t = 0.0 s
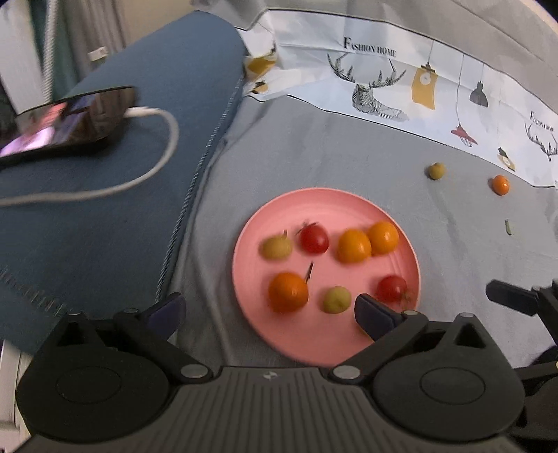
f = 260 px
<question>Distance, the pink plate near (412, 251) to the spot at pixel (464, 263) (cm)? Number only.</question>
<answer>10.9</answer>
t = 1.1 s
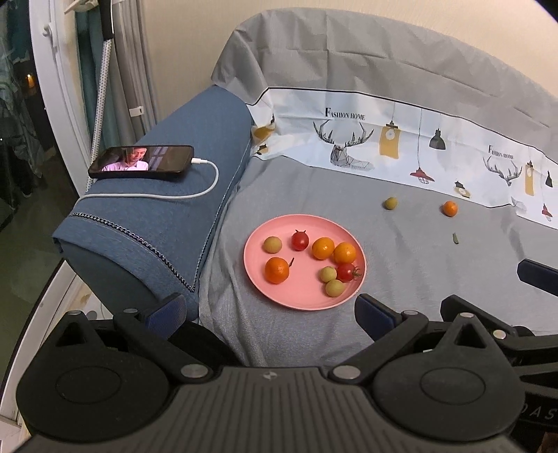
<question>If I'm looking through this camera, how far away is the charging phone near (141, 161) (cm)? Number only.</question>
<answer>33.2</answer>
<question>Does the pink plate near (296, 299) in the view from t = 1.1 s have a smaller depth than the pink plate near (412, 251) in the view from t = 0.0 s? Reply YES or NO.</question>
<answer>NO.</answer>
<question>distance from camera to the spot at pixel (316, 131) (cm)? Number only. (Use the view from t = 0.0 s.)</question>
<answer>39.5</answer>
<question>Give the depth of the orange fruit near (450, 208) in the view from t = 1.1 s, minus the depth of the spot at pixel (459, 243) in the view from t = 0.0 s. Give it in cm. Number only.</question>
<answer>22.1</answer>
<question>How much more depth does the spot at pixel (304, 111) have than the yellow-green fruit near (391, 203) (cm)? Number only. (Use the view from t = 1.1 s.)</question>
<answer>17.5</answer>
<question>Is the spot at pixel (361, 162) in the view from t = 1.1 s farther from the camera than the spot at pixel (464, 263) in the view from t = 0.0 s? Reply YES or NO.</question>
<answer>YES.</answer>
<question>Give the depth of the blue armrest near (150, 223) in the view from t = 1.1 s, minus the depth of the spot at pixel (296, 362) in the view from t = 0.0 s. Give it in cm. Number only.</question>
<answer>6.7</answer>
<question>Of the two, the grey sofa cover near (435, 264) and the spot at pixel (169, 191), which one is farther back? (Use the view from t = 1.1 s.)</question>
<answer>grey sofa cover near (435, 264)</answer>
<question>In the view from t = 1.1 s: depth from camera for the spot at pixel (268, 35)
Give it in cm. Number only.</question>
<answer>58.7</answer>
